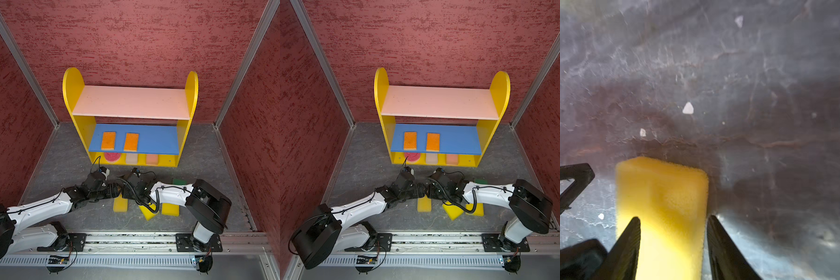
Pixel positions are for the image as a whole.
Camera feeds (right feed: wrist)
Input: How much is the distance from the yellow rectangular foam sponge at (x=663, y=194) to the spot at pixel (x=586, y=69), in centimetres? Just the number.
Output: 15.4
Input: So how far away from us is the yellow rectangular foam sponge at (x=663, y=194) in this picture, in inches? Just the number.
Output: 4.0
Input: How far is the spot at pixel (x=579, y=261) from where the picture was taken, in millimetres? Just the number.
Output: 56
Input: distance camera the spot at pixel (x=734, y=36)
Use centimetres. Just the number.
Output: 10.4
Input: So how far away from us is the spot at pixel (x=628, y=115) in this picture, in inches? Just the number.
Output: 5.5
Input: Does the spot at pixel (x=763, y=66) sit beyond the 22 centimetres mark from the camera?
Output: nope
